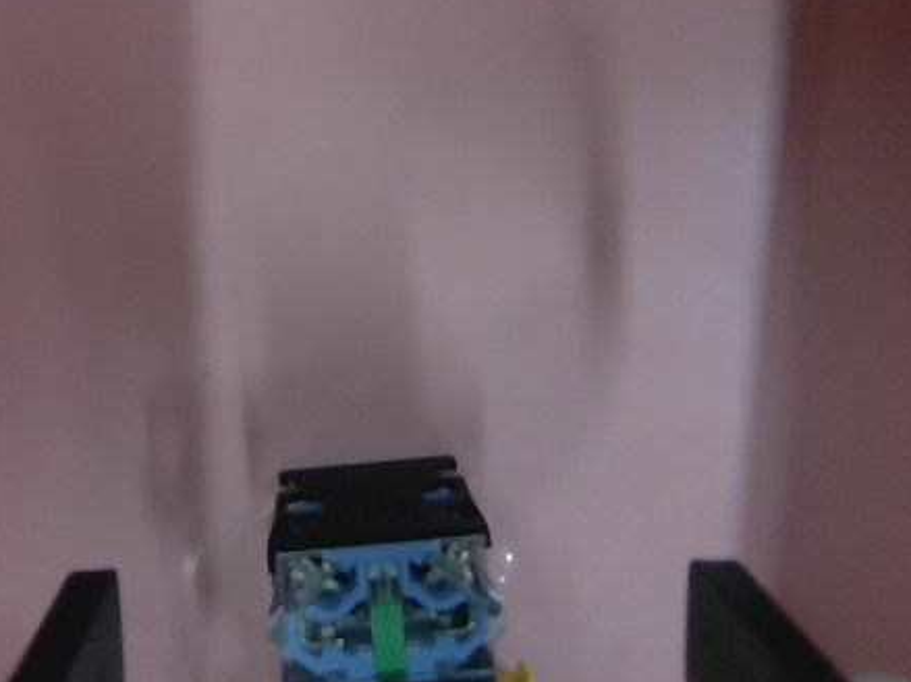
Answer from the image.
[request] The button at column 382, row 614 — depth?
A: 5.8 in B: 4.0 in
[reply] A
